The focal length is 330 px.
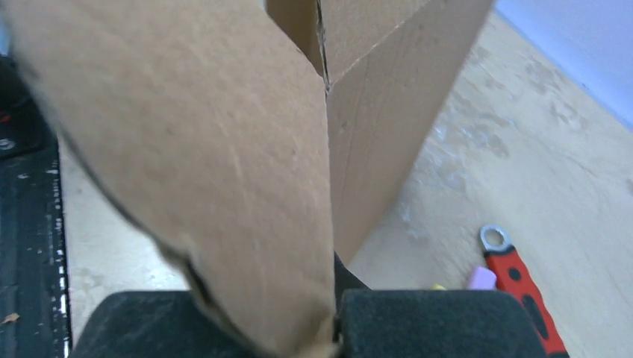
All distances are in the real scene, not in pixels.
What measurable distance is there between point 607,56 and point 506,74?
0.454ft

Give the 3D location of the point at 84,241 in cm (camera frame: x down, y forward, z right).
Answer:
(6.3, 34.8, -25.9)

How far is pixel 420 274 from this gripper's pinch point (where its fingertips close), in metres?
0.226

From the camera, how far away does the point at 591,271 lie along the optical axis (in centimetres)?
34.1

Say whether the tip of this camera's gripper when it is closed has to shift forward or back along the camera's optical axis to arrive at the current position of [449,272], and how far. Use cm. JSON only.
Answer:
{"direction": "forward", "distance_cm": 19.0}

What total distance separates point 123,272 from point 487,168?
43.3 centimetres

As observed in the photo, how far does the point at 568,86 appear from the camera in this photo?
0.476 metres

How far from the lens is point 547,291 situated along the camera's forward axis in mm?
329

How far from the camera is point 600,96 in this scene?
1.545ft

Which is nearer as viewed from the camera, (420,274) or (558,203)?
(420,274)

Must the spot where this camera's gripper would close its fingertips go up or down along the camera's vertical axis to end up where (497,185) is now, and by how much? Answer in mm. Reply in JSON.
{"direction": "up", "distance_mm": 24}

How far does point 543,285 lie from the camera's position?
33.3cm

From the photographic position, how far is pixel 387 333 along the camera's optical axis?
3.2 centimetres

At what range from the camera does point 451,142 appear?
0.421 metres

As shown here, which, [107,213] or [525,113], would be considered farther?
[525,113]

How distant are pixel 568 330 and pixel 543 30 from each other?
0.470 metres

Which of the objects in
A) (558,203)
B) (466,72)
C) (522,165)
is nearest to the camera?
(558,203)

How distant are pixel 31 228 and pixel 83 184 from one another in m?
0.067

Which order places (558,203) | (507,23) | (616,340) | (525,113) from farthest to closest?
(507,23) → (525,113) → (558,203) → (616,340)

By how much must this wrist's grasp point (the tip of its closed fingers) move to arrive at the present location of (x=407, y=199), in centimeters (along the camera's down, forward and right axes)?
(-0.7, 23.1, 10.1)

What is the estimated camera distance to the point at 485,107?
1.486 ft

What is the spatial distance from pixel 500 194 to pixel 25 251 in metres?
0.531

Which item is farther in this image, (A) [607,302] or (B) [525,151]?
(B) [525,151]

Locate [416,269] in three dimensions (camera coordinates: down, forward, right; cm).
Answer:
(9.0, 33.9, 9.8)

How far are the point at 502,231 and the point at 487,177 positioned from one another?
0.073m

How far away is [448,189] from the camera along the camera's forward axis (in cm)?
38.7

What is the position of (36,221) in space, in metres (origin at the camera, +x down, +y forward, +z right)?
(0.043, 0.355, -0.317)
